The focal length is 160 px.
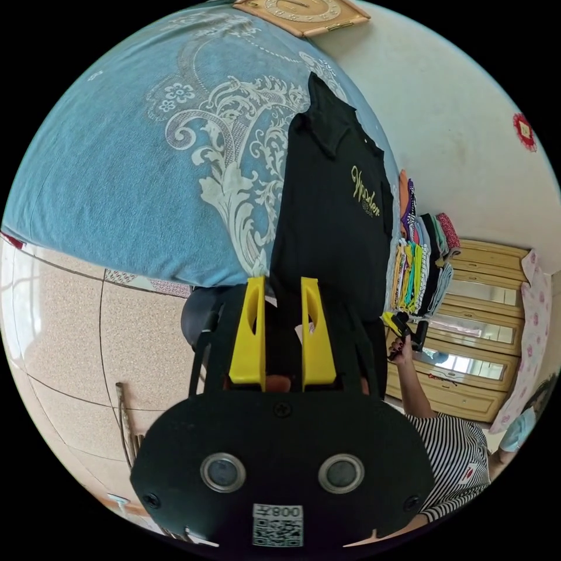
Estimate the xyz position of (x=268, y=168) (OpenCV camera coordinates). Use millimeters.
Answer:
(-24, -215, 257)

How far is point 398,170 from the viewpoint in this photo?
1.08 meters

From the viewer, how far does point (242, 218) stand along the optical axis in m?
0.23

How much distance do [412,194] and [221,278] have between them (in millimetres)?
1753

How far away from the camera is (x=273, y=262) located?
271 mm

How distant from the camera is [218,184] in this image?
0.20 metres

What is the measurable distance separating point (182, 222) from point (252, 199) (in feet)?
0.39

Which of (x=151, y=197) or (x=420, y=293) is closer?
(x=151, y=197)

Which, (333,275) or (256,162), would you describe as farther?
(333,275)

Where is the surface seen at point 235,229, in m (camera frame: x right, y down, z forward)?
(-0.067, -0.081, 0.225)

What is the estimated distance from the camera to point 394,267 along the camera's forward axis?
3.349 ft

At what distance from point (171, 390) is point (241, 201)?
1.26 meters

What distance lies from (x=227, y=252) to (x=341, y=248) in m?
0.35

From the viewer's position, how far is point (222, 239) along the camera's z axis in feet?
0.70

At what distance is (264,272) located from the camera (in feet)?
0.89

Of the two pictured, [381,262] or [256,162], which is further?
[381,262]

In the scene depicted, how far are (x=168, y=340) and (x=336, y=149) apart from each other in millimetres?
1209

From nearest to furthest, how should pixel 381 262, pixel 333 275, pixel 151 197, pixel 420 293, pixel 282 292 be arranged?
pixel 151 197 < pixel 282 292 < pixel 333 275 < pixel 381 262 < pixel 420 293

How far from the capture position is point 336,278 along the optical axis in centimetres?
44.4

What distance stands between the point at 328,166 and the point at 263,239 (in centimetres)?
32.1

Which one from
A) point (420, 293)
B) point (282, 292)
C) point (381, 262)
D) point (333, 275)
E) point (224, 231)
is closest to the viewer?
point (224, 231)

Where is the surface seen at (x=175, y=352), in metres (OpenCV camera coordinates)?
(-0.657, 0.417, 0.843)

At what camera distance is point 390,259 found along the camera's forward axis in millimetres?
919
